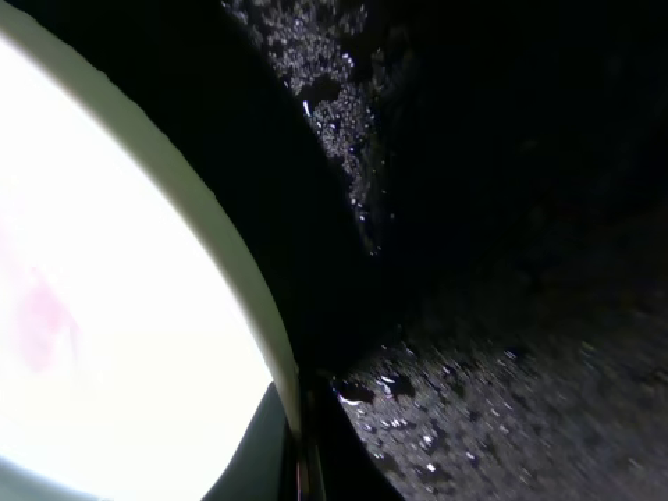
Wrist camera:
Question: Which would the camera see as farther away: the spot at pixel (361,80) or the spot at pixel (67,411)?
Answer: the spot at pixel (67,411)

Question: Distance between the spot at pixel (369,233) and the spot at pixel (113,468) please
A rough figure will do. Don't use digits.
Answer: one hundred twenty-three millimetres

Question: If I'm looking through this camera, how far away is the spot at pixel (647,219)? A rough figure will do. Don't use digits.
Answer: seventy-one millimetres

